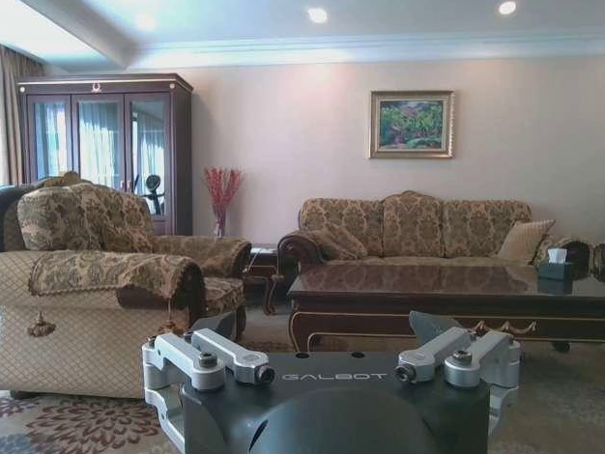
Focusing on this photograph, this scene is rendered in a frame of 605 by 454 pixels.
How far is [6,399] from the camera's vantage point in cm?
164.7

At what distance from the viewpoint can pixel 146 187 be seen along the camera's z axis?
3.499 m

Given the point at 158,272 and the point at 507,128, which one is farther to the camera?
the point at 507,128

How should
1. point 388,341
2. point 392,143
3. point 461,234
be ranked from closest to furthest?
point 388,341
point 461,234
point 392,143

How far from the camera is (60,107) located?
3.509 metres

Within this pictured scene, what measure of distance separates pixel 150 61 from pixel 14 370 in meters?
3.183

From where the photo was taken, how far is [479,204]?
10.934 ft

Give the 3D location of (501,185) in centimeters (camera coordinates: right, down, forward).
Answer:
(187.0, -38.6, 357.0)

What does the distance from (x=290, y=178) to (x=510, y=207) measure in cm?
200.3

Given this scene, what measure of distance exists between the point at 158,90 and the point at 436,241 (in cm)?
278.8

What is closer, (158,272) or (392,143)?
(158,272)

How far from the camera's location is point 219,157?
3.792 meters

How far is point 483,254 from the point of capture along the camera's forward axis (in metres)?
3.234

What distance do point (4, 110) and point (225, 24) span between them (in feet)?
7.086

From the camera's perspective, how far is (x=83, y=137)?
11.549 feet

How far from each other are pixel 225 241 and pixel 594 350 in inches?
92.77

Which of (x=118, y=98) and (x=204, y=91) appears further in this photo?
(x=204, y=91)

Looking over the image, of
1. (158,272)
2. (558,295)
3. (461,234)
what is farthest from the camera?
(461,234)

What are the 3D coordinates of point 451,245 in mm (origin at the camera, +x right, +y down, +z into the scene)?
(1294, 165, 3289)

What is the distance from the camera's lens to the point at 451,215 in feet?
10.943

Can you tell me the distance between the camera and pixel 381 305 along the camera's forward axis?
162.7cm

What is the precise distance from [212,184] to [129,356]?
7.314 feet

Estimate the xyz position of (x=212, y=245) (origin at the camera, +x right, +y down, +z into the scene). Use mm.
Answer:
(-564, 119, 2375)
